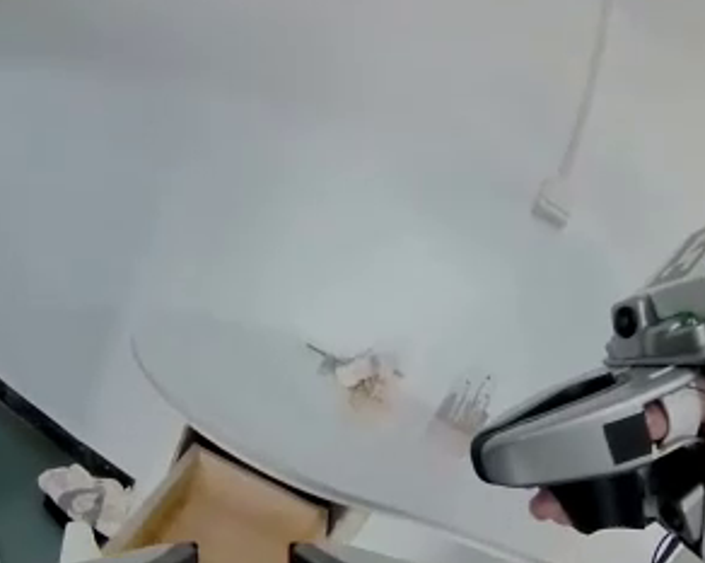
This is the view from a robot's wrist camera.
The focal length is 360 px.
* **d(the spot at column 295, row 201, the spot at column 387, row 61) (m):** 0.46
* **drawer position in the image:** column 225, row 535
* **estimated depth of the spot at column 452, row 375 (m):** 0.92
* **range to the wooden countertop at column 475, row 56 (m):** Not found
